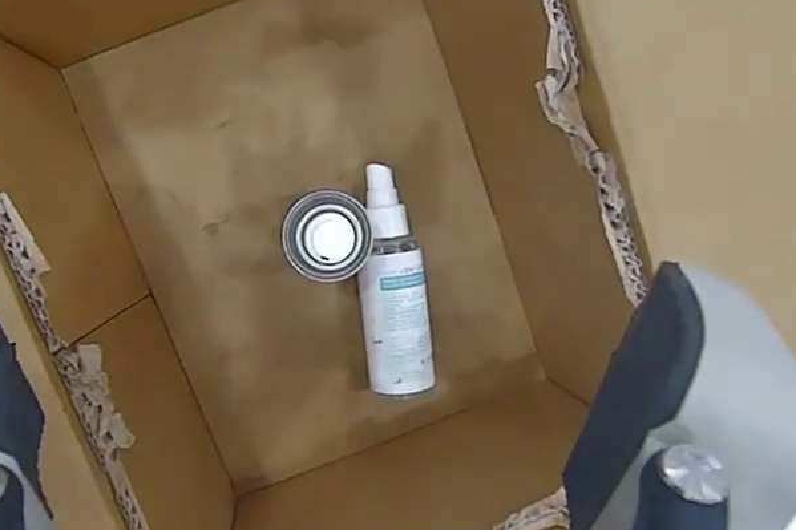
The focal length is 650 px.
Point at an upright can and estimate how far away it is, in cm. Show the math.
Position in the image: (323, 237)
Opposite edges: (325, 190), (325, 282)
Size in pixels = 282 - 190 = 92 px
Physical size ~ 5.0 cm
Depth = focal length * physical size / size in pixels = 650 * 5.0 / 92 = 35.3 cm
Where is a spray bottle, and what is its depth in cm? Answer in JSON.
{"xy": [399, 308], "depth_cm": 36.3}
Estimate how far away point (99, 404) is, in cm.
25.8
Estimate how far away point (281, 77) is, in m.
0.39
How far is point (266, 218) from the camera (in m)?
0.40
